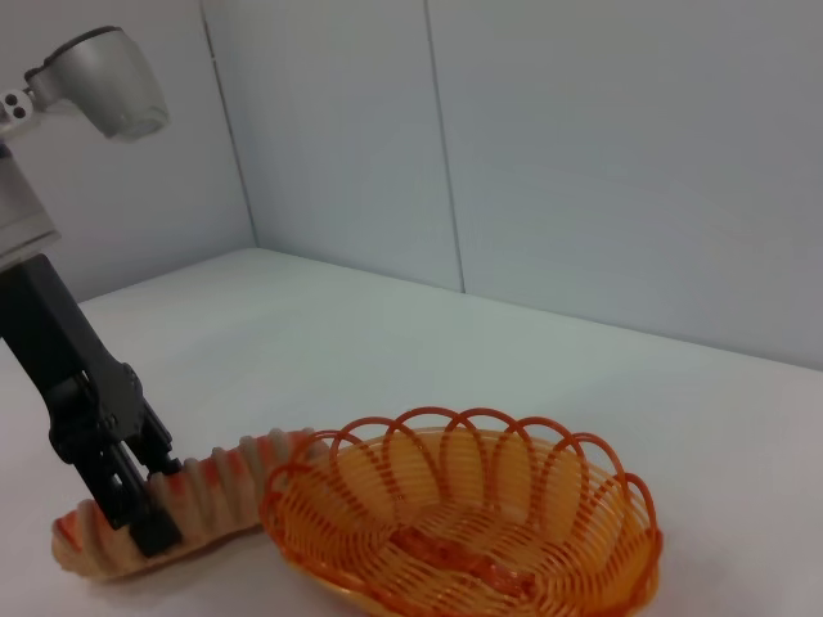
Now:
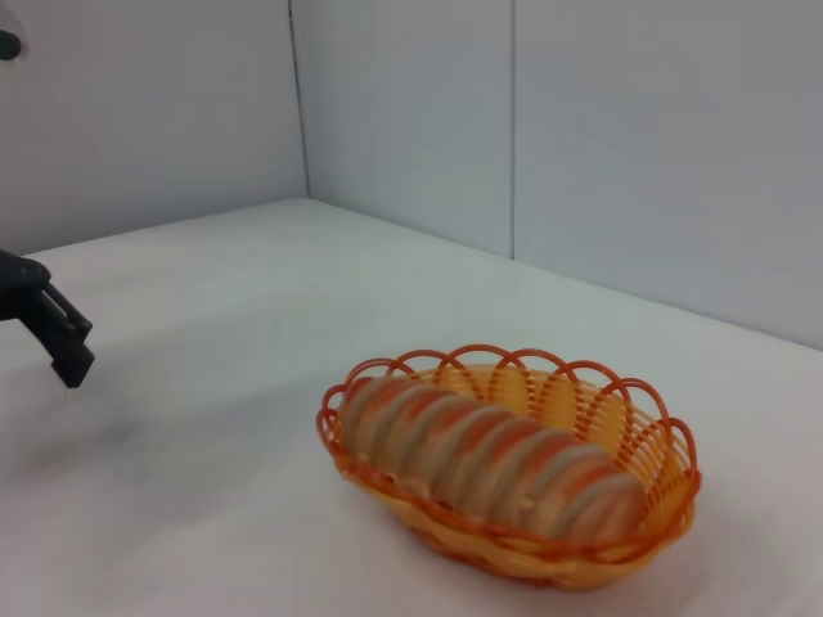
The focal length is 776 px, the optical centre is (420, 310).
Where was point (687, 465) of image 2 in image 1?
[647, 523]
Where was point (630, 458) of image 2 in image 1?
[590, 517]
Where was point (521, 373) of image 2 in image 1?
[471, 434]
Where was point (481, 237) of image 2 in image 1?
[430, 272]
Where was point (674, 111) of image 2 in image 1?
[601, 135]
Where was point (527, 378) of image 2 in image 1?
[479, 439]
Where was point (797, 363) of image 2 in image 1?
[755, 378]
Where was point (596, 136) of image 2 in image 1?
[528, 165]
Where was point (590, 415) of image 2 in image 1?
[545, 474]
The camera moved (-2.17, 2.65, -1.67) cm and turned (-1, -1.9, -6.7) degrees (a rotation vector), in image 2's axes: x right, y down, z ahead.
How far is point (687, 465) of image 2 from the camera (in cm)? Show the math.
Match in image 1: (647, 523)
Lens distortion: small
Corrected for the turn = (647, 523) rotated by (1, 1.9, 6.7) degrees = (648, 537)
Parallax in y = 537 − 465 = 72 px
Pixels from centre = 537 − 310 = 227 px
Depth = (focal length × move down − pixels from centre × move ahead) / parallax = (776 × 2.65 − 227 × (-1.67)) / 72 = (2056.4 − (-379.09)) / 72 = 2435.49 / 72 = 33.8 cm
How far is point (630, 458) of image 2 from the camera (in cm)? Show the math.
Match in image 1: (590, 517)
Lens distortion: small
Corrected for the turn = (590, 517) rotated by (1, 1.9, 6.7) degrees = (592, 524)
Parallax in y = 524 − 458 = 66 px
Pixels from centre = 524 − 310 = 214 px
Depth = (focal length × move down − pixels from centre × move ahead) / parallax = (776 × 2.65 − 214 × (-1.67)) / 66 = (2056.4 − (-357.38)) / 66 = 2413.78 / 66 = 36.6 cm
